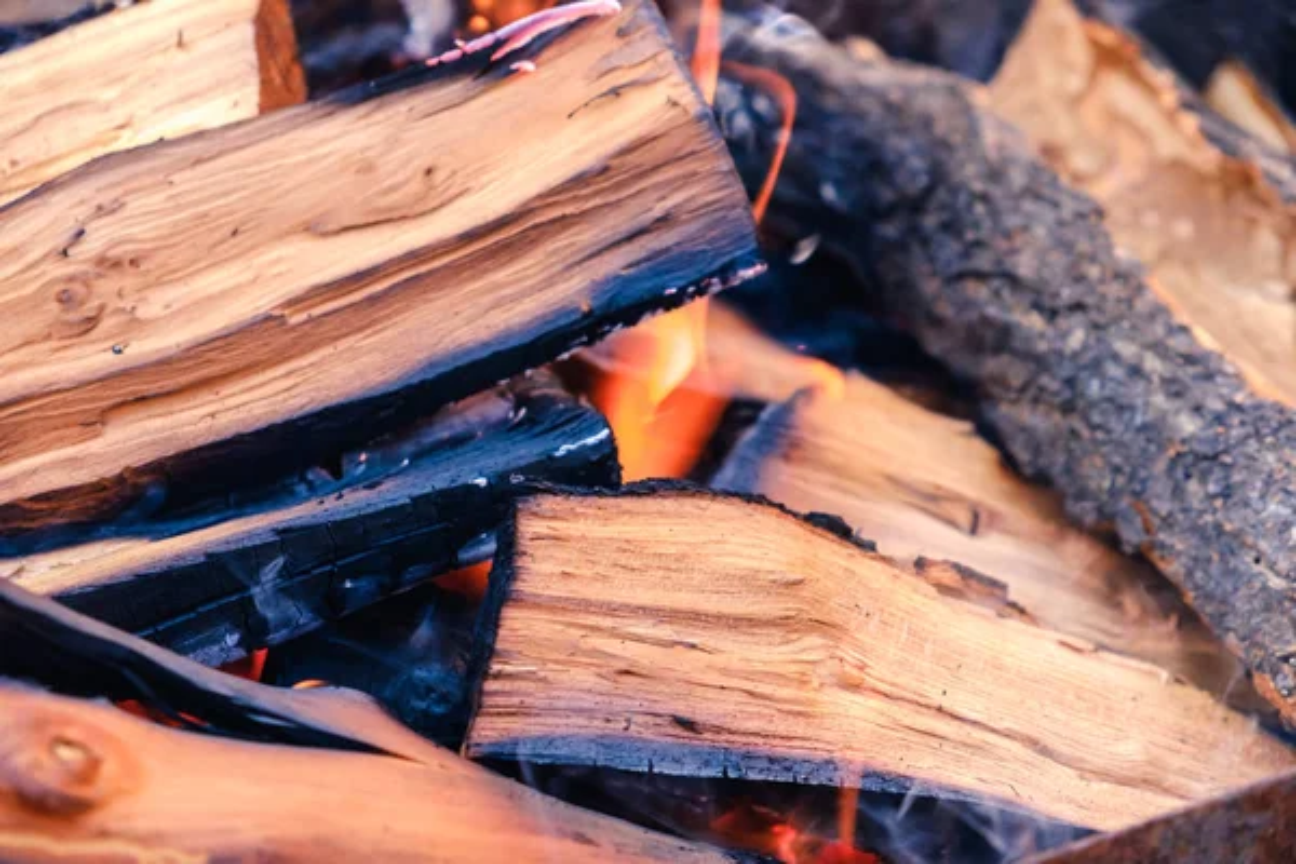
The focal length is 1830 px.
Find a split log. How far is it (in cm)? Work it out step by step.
Pixel: (968, 519)
Edges: (765, 415), (1240, 670)
Size in the image = √((1240 - 765)² + (670 - 415)²) = 539 px
Physical size ≈ 21.5 cm
Distance = focal length · physical size / size in the image = 1830 · 21.5 / 539 = 73.0 cm
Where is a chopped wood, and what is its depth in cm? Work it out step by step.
Pixel: (821, 668)
Edges: (491, 603), (1294, 759)
Size in the image = √((1294 - 491)² + (759 - 603)²) = 818 px
Physical size ≈ 27.6 cm
Distance = focal length · physical size / size in the image = 1830 · 27.6 / 818 = 61.7 cm
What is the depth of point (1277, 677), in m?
0.648
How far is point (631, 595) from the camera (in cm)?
61.3
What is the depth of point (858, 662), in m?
0.621
